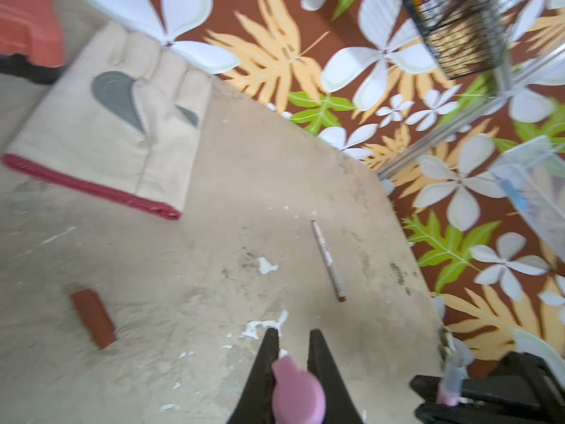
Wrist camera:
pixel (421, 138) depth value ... 75 centimetres.
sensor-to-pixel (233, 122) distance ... 40 centimetres.
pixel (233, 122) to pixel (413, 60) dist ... 43 centimetres.
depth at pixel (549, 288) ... 51 centimetres.
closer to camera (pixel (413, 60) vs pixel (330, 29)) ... Pixel (330, 29).
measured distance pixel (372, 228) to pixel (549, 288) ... 40 centimetres.
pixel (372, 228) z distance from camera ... 57 centimetres.
